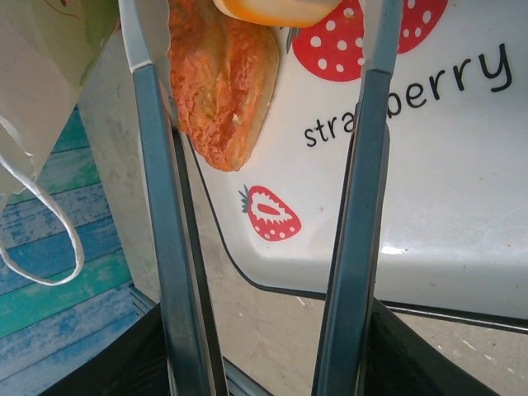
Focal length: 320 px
Sweeping your eyes across from the right edge, would the white strawberry-print tray at pixel (463,206) be seen after or before the midpoint?

Before.

If the white strawberry-print tray at pixel (463,206) must leave the photo by the nearest side, which way does it travel, right or left?

Right.

